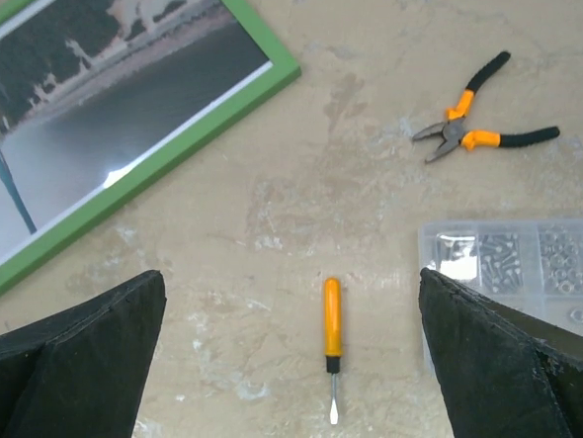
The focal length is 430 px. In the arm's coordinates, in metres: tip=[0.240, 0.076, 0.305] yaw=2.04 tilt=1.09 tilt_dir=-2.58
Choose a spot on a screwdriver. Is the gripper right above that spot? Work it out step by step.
Screwdriver: at (332, 285)
Where the gripper would land: (341, 308)
Offset right in the picture: about -0.008 m
Offset up in the picture: about 0.023 m
Picture right, in the arm's axes = (cos(yaw), sin(yaw)) = (cos(2.04), sin(2.04)) = (-0.452, 0.892)
Picture up, in the arm's axes = (-sin(yaw), cos(yaw)) = (-0.892, -0.452)
Move = offset right * picture right + offset up * picture up = -0.008 * (-0.452, 0.892) + 0.023 * (-0.892, -0.452) = (-0.017, -0.018) m
Target = tip + move = (0.240, 0.076) + (-0.017, -0.018) = (0.223, 0.058) m
Distance to move = sqrt((-0.017)^2 + (-0.018)^2) = 0.025 m
Lined up (within 0.02 m)? 0.025 >= 0.02, so no
